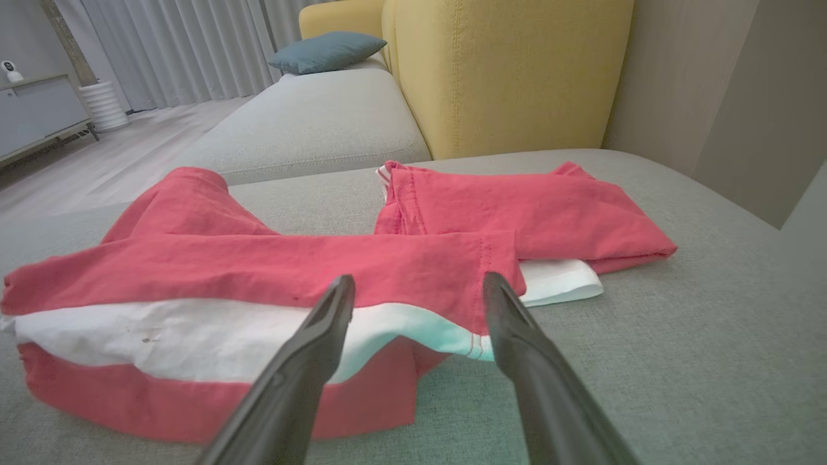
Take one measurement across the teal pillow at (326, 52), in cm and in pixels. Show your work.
Real size ≈ 55.8 cm
Edges: (274, 67), (379, 38)
Size in the image = √((379 − 274)² + (67 − 38)²) = 109 px
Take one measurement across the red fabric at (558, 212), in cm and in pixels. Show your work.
Real size ≈ 20.7 cm
Edges: (390, 183), (660, 230)
Size in the image = √((660 − 390)² + (230 − 183)²) = 274 px
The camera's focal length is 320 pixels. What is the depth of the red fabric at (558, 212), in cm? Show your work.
Depth = focal length × real size ÷ size in the image = 320 × 20.7 ÷ 274 = 24.2 cm
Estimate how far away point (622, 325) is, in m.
0.200
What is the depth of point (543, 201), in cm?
24.4
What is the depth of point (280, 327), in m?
0.143
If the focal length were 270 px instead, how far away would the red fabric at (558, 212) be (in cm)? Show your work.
Depth = focal length × real size ÷ size in the image = 270 × 20.7 ÷ 274 = 20.4 cm
